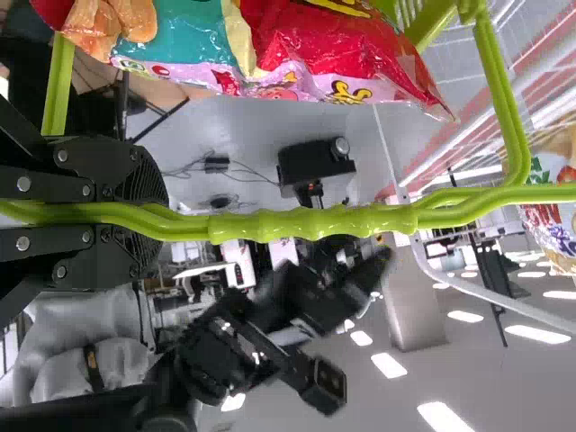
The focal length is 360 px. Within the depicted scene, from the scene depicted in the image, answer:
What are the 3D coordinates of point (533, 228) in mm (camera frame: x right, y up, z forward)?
(386, -25, 550)

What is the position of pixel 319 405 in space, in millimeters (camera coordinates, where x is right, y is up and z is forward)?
(34, -199, 362)

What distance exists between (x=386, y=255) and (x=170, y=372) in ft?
0.93

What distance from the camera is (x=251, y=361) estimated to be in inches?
15.14

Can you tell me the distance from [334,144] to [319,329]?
8.421ft

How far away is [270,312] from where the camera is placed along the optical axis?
31.5 centimetres

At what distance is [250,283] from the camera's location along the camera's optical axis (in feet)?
19.05

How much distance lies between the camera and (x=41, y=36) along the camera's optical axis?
1.06 meters

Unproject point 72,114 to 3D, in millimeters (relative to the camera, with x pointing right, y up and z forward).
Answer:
(-728, 332, 1187)

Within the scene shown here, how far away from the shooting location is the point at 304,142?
9.128ft

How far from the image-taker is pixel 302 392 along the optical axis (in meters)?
0.36

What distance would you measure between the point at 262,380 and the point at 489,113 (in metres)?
0.35

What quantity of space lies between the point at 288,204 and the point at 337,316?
463.3 cm

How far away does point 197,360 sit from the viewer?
1.201 feet

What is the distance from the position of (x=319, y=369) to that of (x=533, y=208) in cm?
40.8

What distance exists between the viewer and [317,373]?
1.224 ft

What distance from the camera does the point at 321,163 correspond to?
2.74 metres

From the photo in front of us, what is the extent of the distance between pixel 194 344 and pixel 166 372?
0.07 meters
